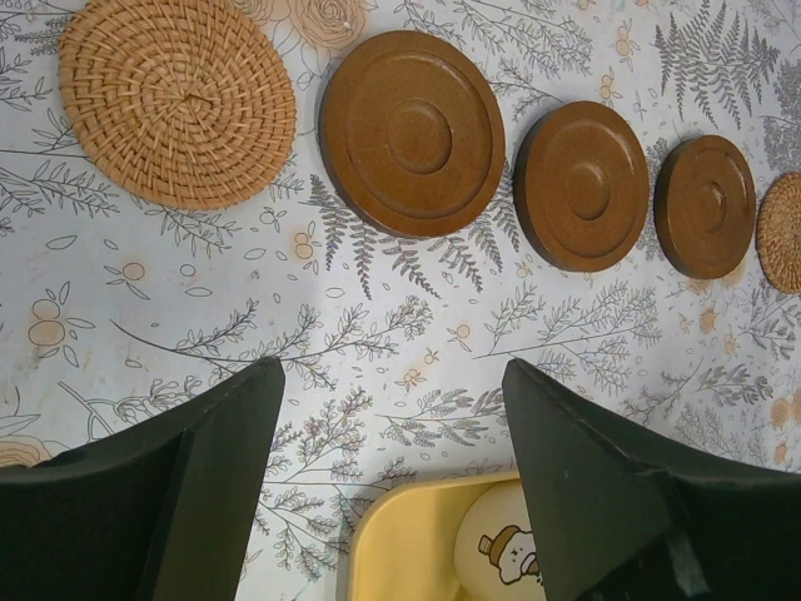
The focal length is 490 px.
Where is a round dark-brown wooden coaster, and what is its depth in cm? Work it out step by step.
Location: (409, 130)
Edges: (411, 31), (411, 236)
Size in the image = 236 - 31 = 205 px
Actual size ≈ 10.7 cm
Depth = focal length · actual size / size in the image = 490 · 10.7 / 205 = 25.6 cm
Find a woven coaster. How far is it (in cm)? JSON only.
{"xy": [177, 88], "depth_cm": 21.3}
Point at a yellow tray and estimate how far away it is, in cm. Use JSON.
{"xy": [402, 560], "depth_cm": 28.0}
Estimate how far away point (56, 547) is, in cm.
5.7
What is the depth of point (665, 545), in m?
0.06
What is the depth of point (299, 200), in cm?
24.6
